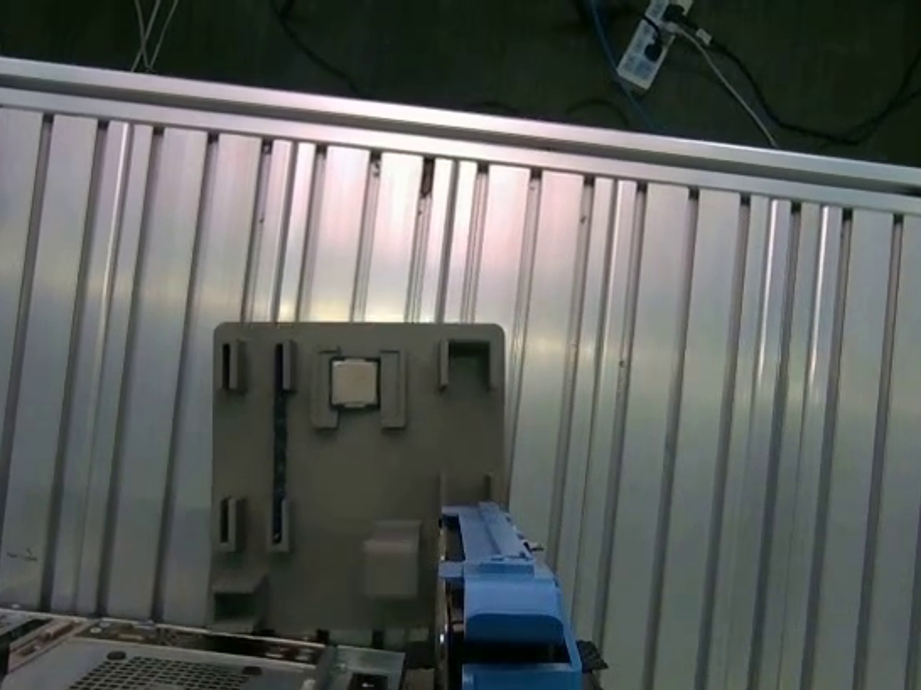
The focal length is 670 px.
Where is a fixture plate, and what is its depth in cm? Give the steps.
Location: (356, 471)
Edges: (352, 643), (358, 322)
Apparent span = sqrt((358 - 352)**2 + (643 - 322)**2) = 321 px
Physical span ~ 23.0 cm
Depth = focal length * physical span / apparent span = 670 * 23.0 / 321 = 48.0 cm
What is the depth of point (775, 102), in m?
1.365
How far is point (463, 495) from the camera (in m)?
0.471
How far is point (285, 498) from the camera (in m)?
0.465
